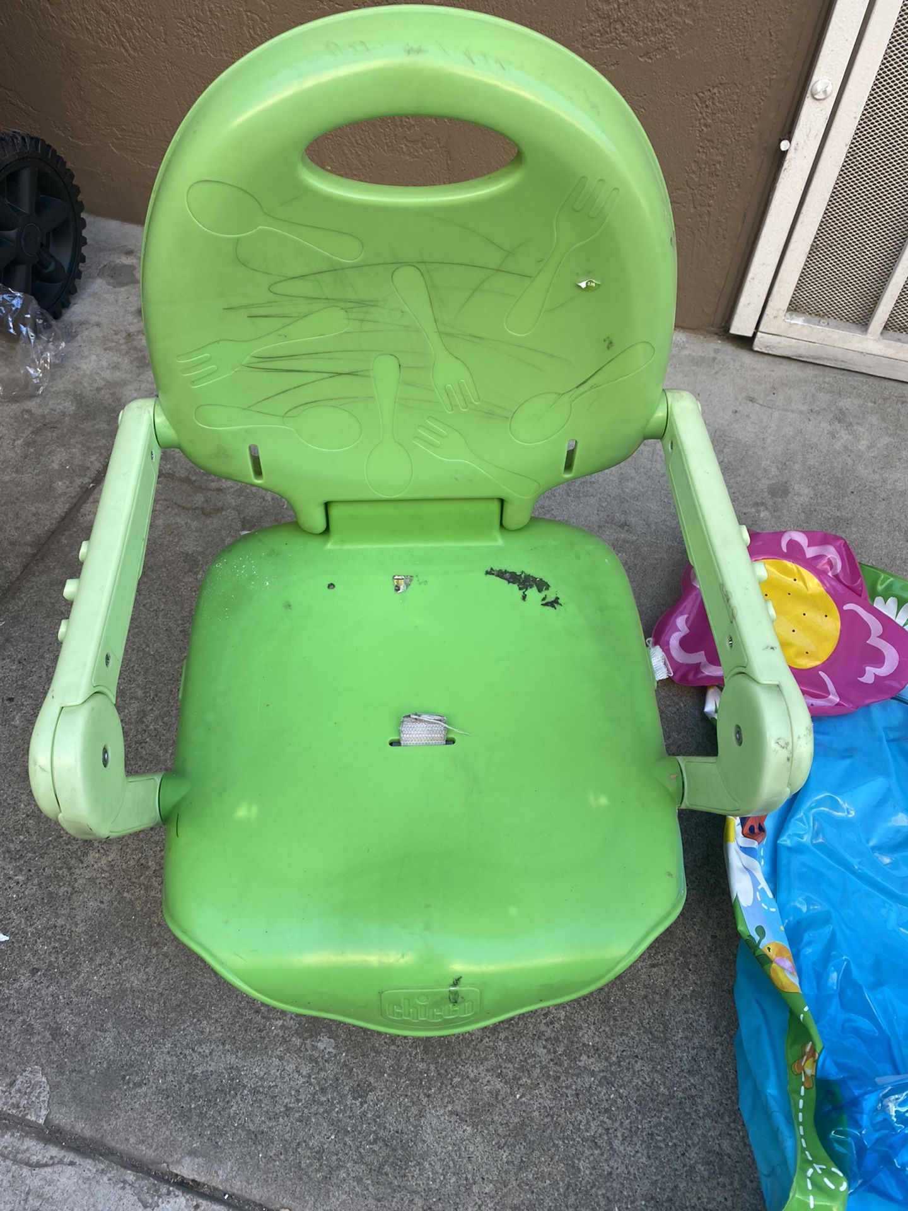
- viewer distance to the green seat pan at pixel (419, 821): 712mm.
- depth at the armrest at pixel (98, 654): 626mm.
- nearest to cam (the spot at (185, 394)|the spot at (797, 616)): The spot at (185, 394).
- depth to the spot at (471, 896): 687mm.
